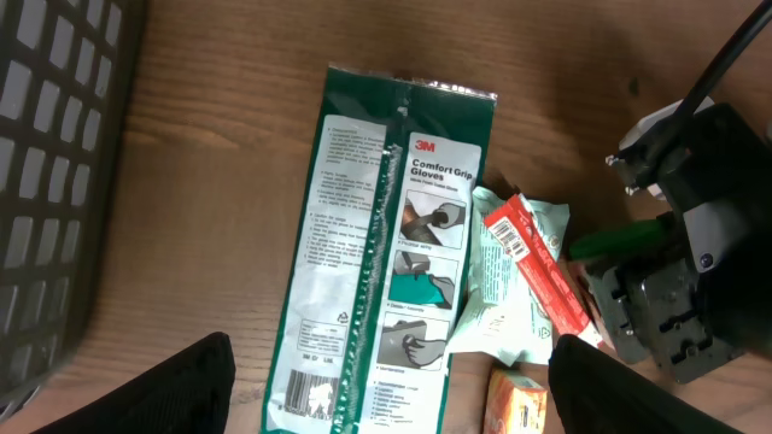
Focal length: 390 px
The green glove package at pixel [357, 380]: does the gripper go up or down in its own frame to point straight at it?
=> For pointing at the green glove package at pixel [357, 380], the required vertical shift in the gripper's frame is down.
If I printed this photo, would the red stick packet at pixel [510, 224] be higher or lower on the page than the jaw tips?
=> In the photo, the red stick packet at pixel [510, 224] appears higher than the jaw tips.
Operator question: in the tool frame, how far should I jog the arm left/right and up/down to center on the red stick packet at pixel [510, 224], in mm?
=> The sideways and vertical offset from the gripper's axis to the red stick packet at pixel [510, 224] is 88 mm to the right and 57 mm down.
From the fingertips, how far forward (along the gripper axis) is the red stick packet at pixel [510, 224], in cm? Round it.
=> That'd be 18 cm.
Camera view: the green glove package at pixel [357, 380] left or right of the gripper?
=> Left, judging by the image.
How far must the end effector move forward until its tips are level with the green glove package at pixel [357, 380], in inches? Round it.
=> The green glove package at pixel [357, 380] is 5 in ahead.
